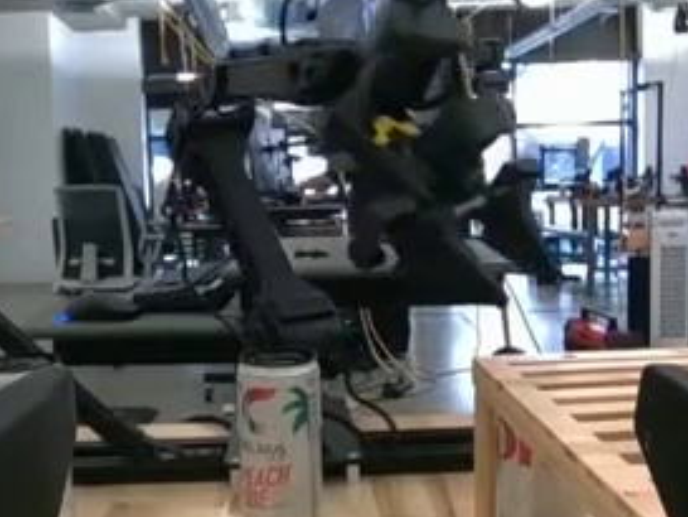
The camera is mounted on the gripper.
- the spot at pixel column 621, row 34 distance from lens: 518.6 centimetres
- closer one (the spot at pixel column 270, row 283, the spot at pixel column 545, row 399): the spot at pixel column 545, row 399
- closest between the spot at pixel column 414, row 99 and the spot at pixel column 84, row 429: the spot at pixel column 414, row 99
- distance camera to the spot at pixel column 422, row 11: 58.0 centimetres
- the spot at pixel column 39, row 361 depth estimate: 73.9 centimetres
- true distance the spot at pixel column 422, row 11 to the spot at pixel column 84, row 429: 51.5 centimetres
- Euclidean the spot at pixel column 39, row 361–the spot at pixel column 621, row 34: 510.4 centimetres
